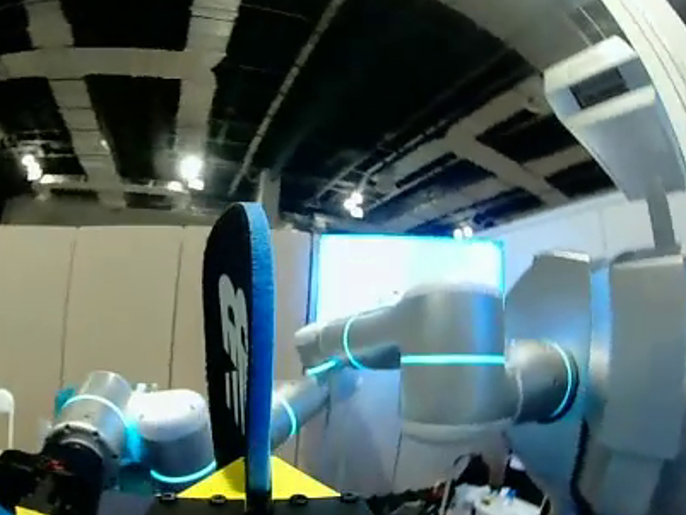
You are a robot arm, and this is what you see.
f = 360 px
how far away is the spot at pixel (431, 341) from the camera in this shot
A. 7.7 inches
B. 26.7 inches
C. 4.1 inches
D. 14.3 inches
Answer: D
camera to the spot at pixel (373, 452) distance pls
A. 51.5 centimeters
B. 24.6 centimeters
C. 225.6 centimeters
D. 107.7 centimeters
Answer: C
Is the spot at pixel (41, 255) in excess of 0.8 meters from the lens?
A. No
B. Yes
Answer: B
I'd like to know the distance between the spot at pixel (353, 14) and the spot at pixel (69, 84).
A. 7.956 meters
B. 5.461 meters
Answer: B
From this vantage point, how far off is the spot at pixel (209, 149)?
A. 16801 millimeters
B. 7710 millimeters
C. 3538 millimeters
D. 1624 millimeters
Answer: B
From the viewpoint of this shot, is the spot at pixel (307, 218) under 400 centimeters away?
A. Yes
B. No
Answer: B
